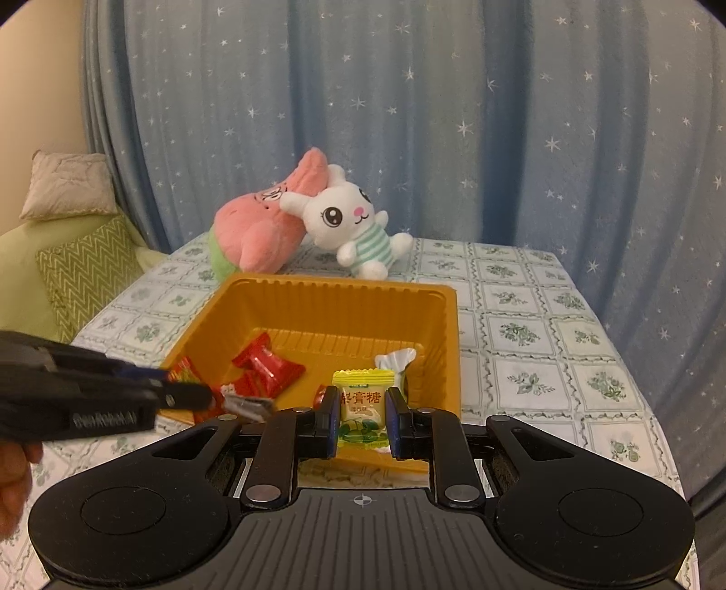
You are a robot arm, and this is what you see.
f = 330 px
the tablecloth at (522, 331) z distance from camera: 41cm.
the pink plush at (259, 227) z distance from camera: 45cm.
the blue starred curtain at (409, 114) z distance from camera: 63cm.
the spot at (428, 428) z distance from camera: 9cm.
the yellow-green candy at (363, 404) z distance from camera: 14cm.
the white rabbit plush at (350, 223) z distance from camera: 47cm.
